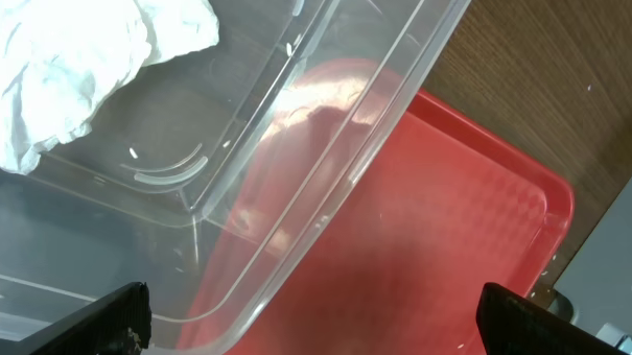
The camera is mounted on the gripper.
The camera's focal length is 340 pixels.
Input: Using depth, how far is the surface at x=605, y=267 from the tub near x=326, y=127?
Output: 13 inches
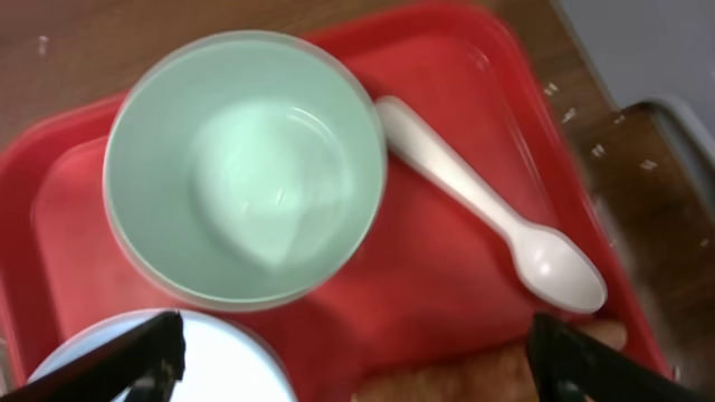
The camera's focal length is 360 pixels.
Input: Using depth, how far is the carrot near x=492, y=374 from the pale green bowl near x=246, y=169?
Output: 6 inches
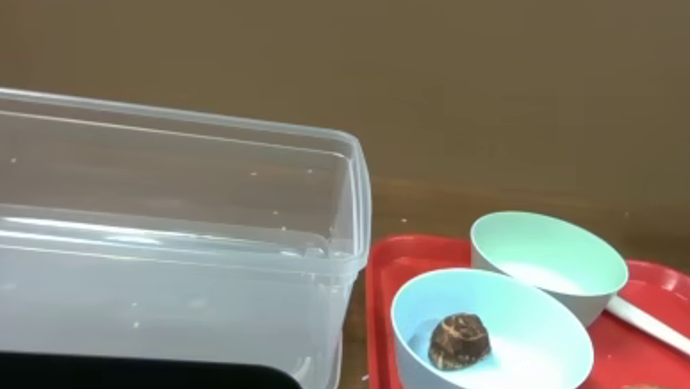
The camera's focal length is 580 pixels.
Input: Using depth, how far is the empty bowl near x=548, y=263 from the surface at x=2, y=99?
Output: 16 inches
